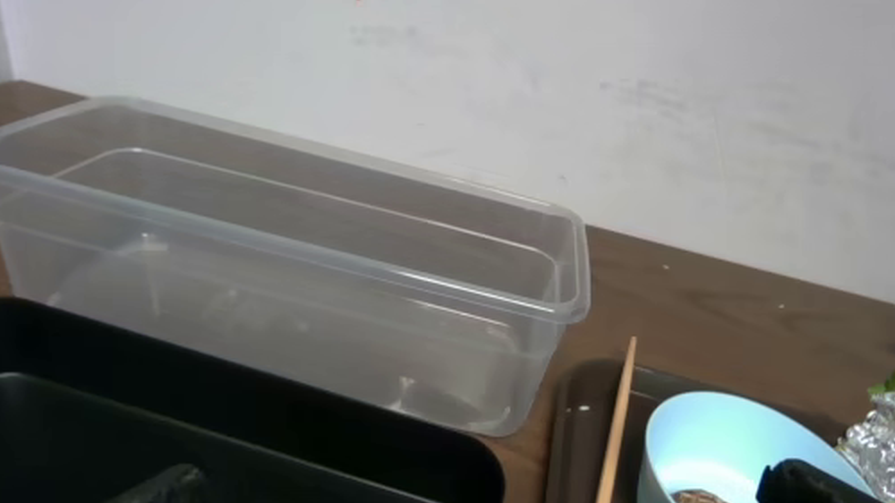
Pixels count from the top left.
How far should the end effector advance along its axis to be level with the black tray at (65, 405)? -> Depth-wise, along the approach, the black tray at (65, 405) lies in front of the fingers by 0.154 meters.
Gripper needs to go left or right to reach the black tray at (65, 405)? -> Horizontally, the black tray at (65, 405) is offset from the gripper to the left.
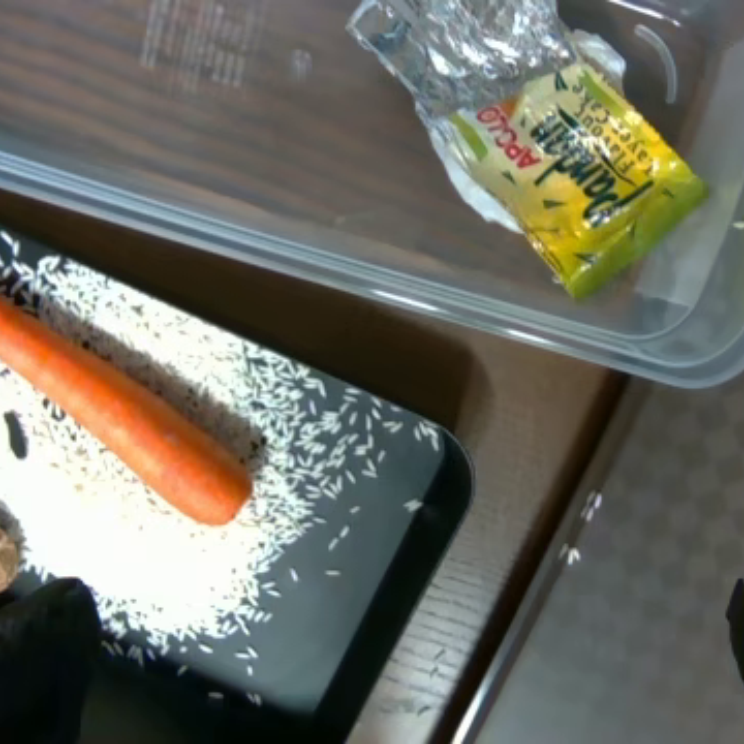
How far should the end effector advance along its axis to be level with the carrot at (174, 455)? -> Depth-wise, along the approach, the carrot at (174, 455) lies in front of the fingers by 0.149 meters.
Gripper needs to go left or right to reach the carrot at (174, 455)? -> Horizontally, the carrot at (174, 455) is offset from the gripper to the left.
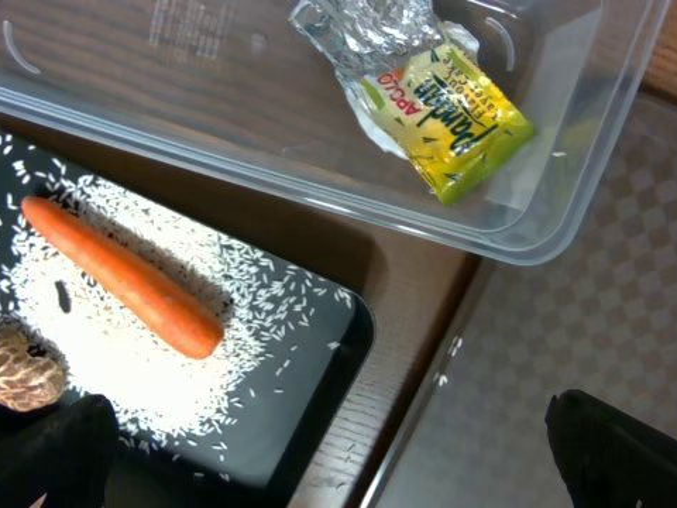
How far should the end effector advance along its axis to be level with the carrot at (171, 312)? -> Depth-wise, along the approach, the carrot at (171, 312) lies in front of the fingers by 0.149 meters.
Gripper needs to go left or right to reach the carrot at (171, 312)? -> Horizontally, the carrot at (171, 312) is offset from the gripper to the left.
